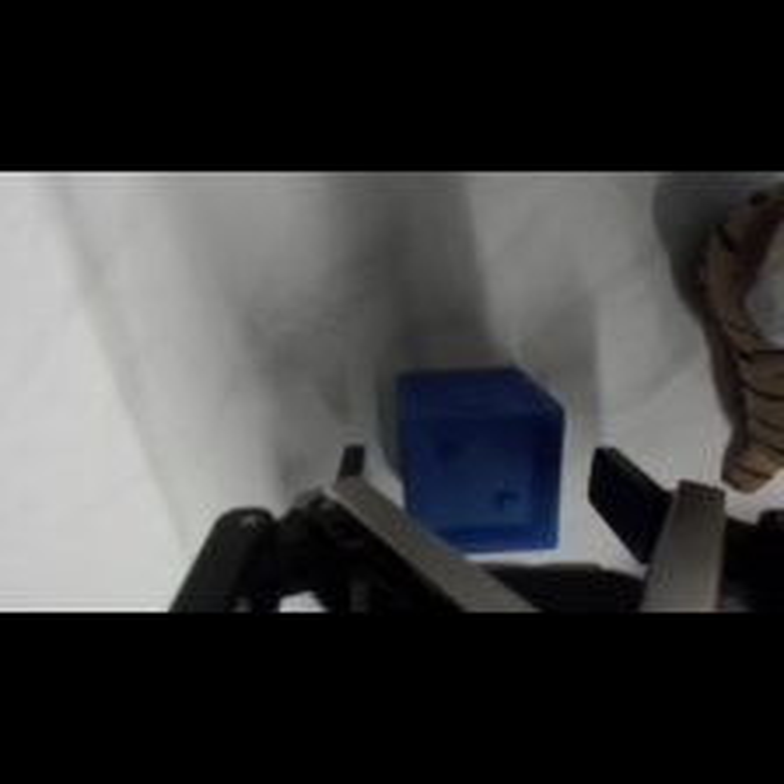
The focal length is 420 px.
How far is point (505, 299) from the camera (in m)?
0.18
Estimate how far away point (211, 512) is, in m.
0.20
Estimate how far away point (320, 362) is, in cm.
18.6
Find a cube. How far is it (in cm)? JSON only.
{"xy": [477, 453], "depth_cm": 14.7}
